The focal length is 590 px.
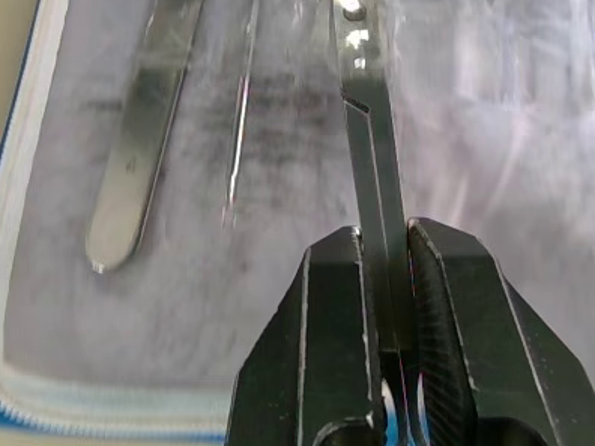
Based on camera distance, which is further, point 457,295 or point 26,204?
point 26,204

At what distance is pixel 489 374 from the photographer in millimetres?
62

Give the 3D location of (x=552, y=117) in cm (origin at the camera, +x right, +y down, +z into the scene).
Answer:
(5.4, -2.2, 12.1)

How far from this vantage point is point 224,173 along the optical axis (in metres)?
0.120

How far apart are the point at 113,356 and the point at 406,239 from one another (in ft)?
0.200

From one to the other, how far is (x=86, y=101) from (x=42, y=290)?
39mm

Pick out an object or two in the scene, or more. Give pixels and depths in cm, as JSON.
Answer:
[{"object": "slim pointed instrument", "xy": [356, 104], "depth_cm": 11.8}]

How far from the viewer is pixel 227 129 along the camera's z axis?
121 millimetres

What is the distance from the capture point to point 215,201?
120 millimetres

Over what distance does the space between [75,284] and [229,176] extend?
3.7 centimetres

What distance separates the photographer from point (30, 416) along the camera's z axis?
113 mm

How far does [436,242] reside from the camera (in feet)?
0.283

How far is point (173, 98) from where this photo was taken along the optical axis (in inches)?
4.76

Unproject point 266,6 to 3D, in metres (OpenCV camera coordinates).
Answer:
(-0.007, -0.046, 0.124)

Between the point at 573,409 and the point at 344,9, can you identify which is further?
the point at 344,9

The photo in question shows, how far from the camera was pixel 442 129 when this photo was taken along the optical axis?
121 millimetres

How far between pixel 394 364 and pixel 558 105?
0.069 metres

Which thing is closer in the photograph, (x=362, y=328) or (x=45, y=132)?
(x=362, y=328)
